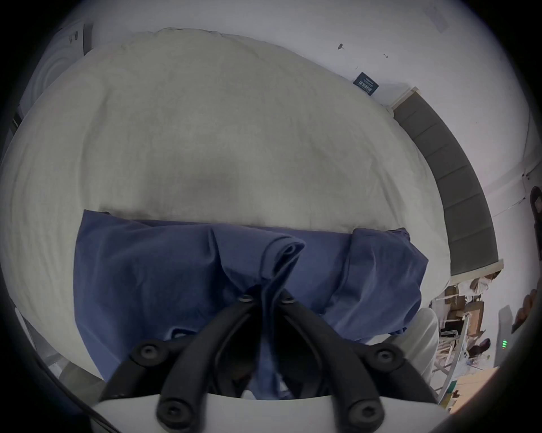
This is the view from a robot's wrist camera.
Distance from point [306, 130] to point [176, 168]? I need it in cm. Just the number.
20.9
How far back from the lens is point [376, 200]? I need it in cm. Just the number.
26.6
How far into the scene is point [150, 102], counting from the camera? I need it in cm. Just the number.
14.7
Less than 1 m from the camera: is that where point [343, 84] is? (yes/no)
yes
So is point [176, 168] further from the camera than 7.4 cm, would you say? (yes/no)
yes
